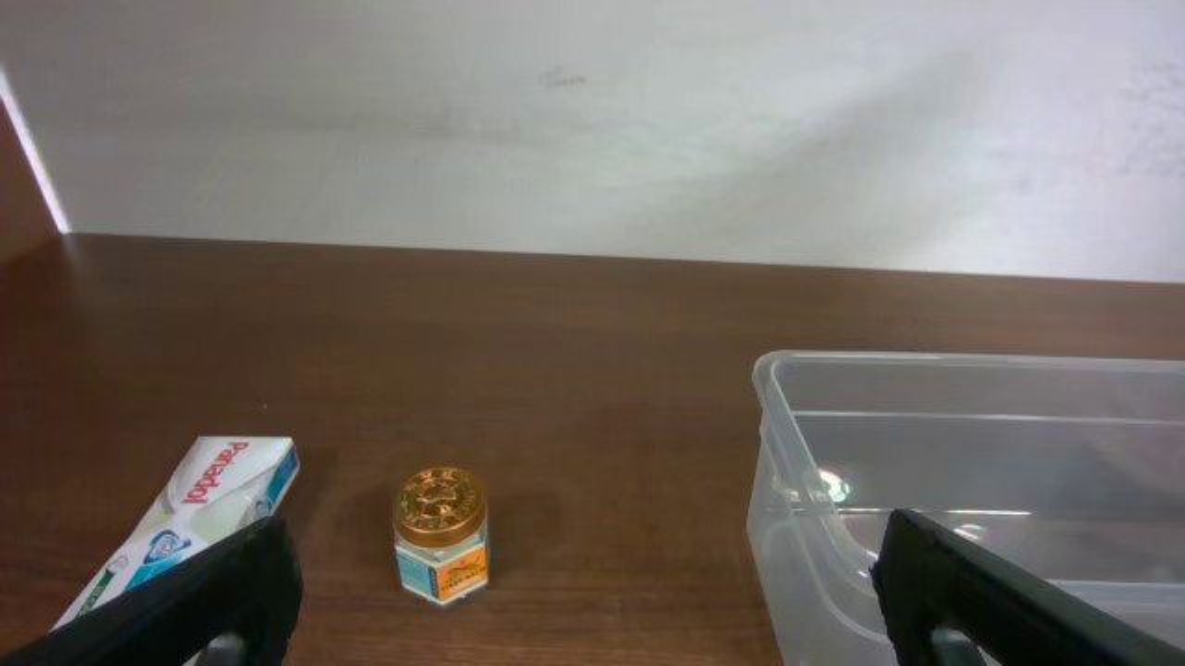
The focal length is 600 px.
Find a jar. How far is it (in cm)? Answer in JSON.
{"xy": [441, 537], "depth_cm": 25.0}
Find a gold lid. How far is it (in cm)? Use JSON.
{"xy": [441, 496], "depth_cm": 26.2}
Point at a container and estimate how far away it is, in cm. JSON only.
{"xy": [1026, 446], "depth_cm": 30.8}
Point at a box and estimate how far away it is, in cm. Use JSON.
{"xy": [224, 491], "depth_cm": 28.2}
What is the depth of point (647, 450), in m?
0.372
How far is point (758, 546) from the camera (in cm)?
30.1
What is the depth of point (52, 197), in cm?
61.4
